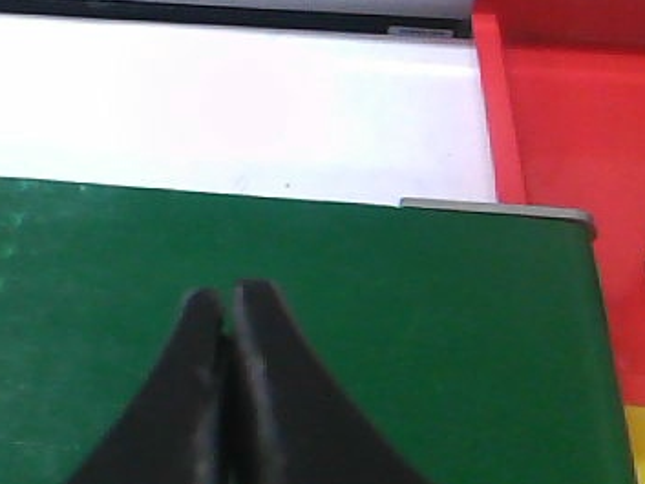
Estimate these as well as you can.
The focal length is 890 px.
If I flick the red tray at column 616, row 90 sideways toward whichever left-or-right border of the image is farthest, does it go left or right? Format: JSON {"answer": "left"}
Someone sharing the camera's viewpoint is told to glance toward the red tray at column 616, row 90. With 12 o'clock straight ahead, should they glance nearer 3 o'clock or 9 o'clock? Format: JSON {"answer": "3 o'clock"}
